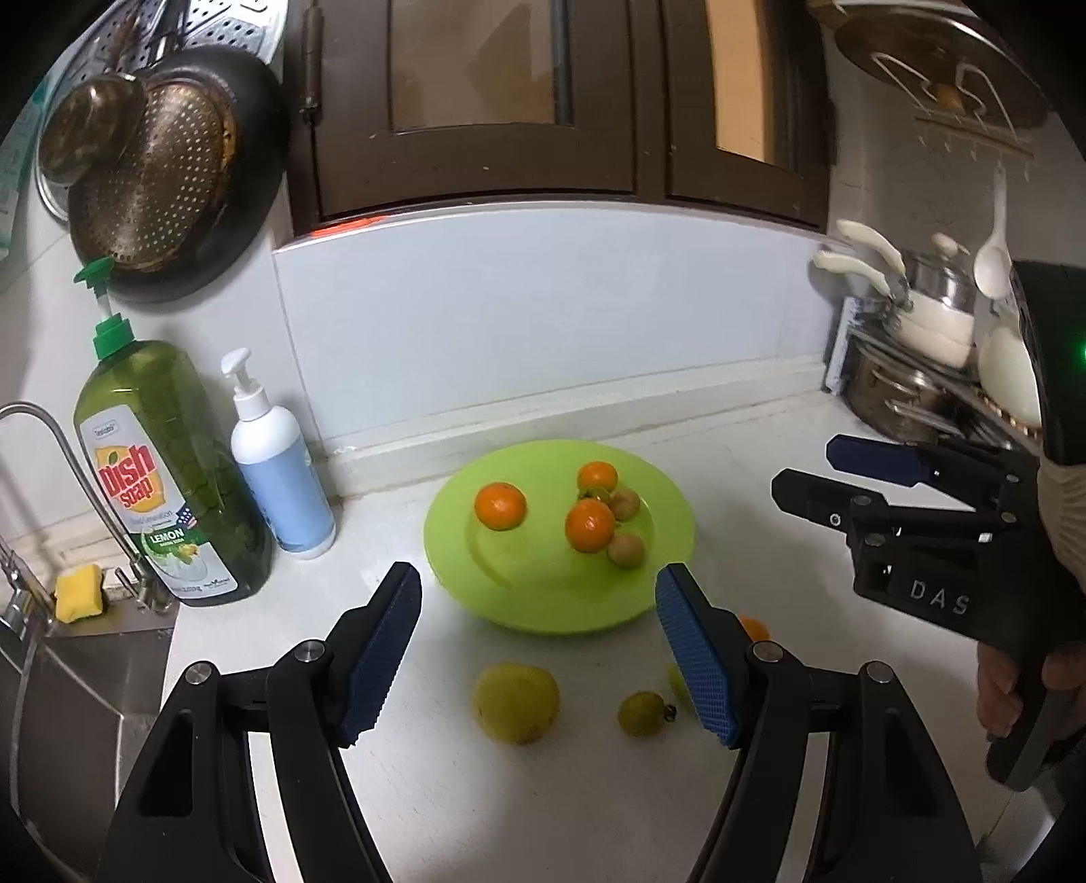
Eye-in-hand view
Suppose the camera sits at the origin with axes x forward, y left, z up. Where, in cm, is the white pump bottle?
(26.5, 19.1, -0.6)
